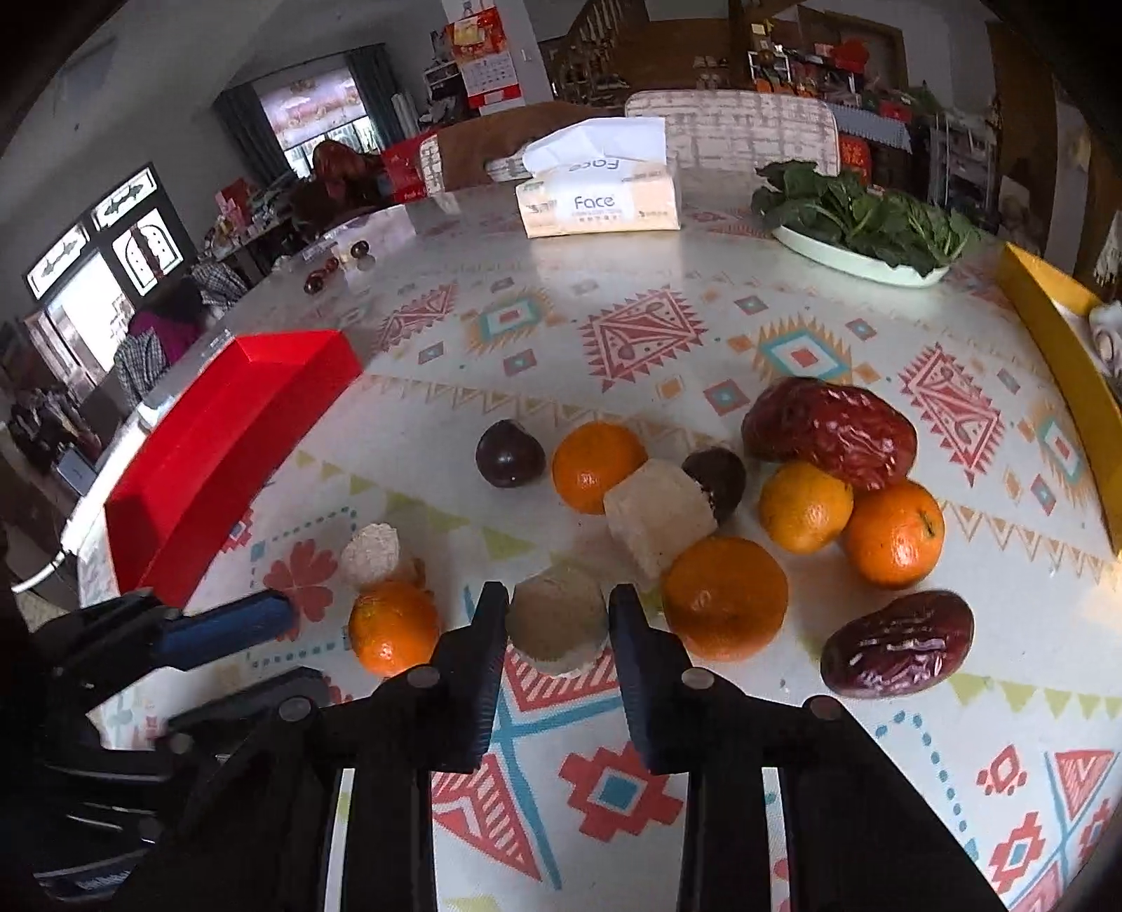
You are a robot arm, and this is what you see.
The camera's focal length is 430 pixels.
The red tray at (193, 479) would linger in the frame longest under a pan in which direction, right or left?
left
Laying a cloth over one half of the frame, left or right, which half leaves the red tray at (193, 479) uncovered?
right
